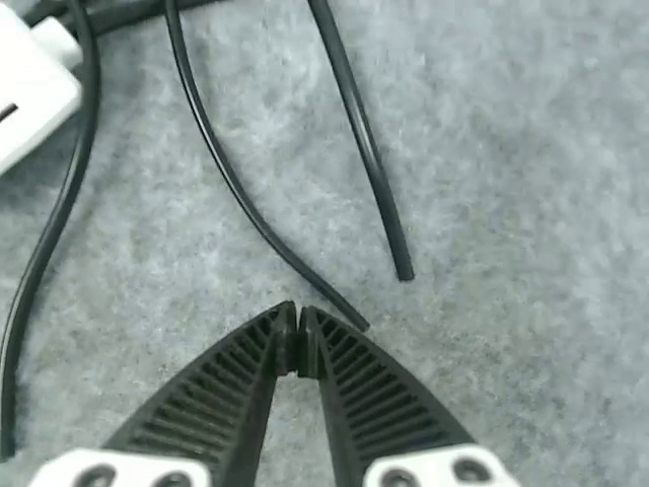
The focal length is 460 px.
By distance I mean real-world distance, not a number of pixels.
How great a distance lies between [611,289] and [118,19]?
18.9 cm

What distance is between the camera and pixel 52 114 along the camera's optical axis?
12.9cm

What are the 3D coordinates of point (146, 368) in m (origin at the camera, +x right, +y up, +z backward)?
(-0.052, -0.039, -0.140)

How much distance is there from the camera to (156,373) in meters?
0.14

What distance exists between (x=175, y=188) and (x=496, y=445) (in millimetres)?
139

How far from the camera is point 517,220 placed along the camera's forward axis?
0.16 meters

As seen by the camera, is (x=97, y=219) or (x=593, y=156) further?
(x=593, y=156)

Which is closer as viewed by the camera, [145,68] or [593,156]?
[145,68]

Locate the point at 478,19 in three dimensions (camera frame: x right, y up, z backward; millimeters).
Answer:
(54, 74, -156)

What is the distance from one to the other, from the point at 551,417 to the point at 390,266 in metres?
0.08

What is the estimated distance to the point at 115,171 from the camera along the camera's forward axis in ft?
0.45

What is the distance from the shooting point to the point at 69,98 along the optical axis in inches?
5.10

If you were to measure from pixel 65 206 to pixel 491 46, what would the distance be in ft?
0.47

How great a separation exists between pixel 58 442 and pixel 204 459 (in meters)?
0.09

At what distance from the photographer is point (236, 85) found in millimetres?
142

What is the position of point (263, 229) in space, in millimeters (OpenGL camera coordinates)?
(-18, 3, -142)

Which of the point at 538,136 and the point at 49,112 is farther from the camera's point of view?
the point at 538,136

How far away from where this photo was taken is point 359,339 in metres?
0.11

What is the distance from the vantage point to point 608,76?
16.6 cm

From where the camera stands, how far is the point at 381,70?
0.495 ft
